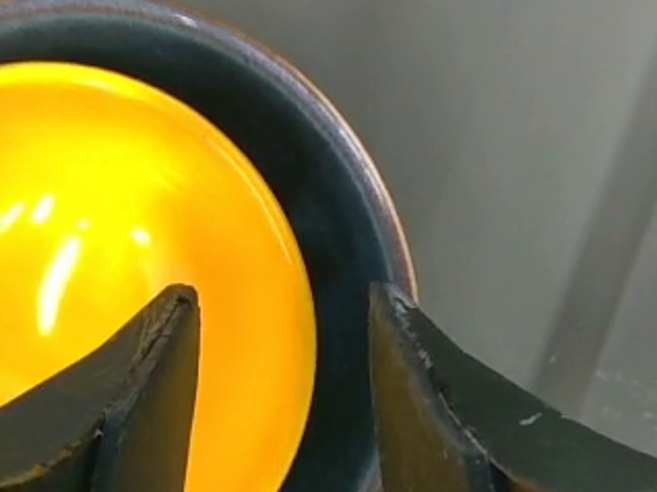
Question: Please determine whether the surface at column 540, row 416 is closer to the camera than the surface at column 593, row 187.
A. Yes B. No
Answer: A. Yes

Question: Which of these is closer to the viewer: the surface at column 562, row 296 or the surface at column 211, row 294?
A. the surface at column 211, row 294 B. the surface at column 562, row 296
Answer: A. the surface at column 211, row 294

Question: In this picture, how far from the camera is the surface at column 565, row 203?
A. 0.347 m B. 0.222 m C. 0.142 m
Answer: B. 0.222 m

